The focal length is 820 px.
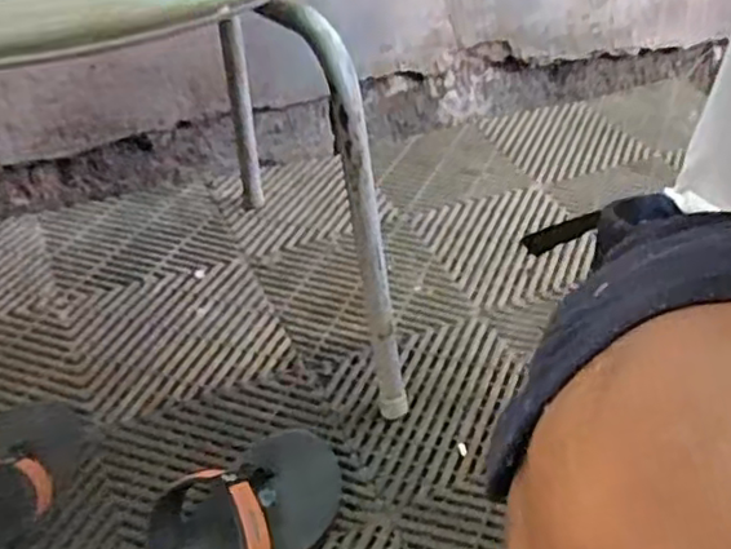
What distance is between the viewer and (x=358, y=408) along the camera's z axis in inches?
31.67

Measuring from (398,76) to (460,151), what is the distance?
222mm

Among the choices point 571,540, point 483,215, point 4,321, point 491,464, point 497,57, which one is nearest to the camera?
point 571,540

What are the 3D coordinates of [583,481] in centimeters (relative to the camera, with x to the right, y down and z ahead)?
(5.3, 5.1, 19.5)

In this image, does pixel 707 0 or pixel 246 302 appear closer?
pixel 246 302

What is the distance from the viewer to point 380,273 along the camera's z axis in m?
0.713

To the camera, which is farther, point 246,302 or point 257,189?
point 257,189

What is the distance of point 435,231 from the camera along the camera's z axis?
1.042m

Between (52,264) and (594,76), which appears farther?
(594,76)

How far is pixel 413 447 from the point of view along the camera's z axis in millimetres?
759

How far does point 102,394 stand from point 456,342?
1.159ft

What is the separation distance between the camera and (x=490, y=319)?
0.899 metres

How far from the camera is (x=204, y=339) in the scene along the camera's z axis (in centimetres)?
88.9

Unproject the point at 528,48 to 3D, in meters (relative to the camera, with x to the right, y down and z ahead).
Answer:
(0.278, -0.379, 1.395)

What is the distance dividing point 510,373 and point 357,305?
0.199 m

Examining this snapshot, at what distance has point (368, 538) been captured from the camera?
0.680 m

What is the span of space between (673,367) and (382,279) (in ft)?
1.709

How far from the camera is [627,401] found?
194mm

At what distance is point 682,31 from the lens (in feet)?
4.958

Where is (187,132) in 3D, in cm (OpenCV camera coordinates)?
(-25.5, -20.6, 127.7)

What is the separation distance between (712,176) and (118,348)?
651 mm

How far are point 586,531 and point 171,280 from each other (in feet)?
2.718

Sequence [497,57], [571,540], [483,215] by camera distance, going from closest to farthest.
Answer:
[571,540]
[483,215]
[497,57]
